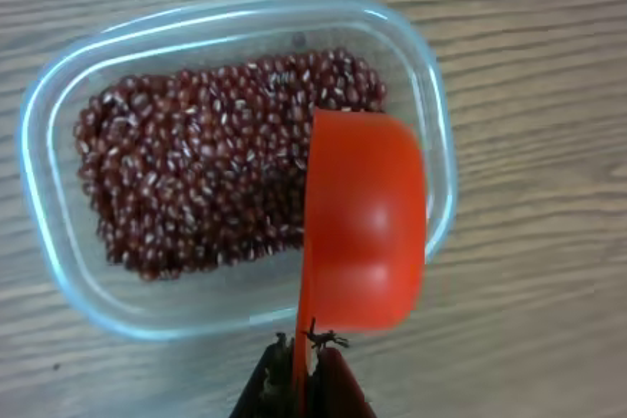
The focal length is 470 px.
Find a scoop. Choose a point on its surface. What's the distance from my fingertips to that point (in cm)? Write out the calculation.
Where the fingertips would meet: at (314, 370), depth ≈ 9.5 cm
Scoop: at (365, 237), depth ≈ 10.7 cm
Ahead = object depth − fingertip depth = 10.7 − 9.5 = 1.2 cm
Right of the fingertips ≈ 1.2 cm
Down from the fingertips ≈ -2.6 cm
Straight-line distance = √(ahead² + right² + down²) = √(1.2² + 1.2² + (-2.6)²) = 3.1 cm
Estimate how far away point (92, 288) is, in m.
0.169
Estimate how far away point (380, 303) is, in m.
0.113
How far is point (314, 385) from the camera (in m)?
0.076
